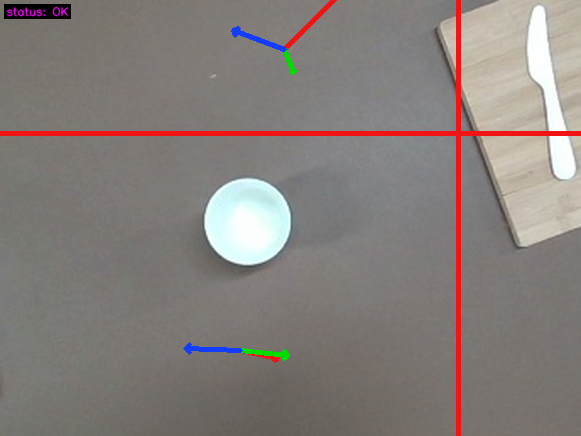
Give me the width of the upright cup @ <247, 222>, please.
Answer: About 7.8 cm
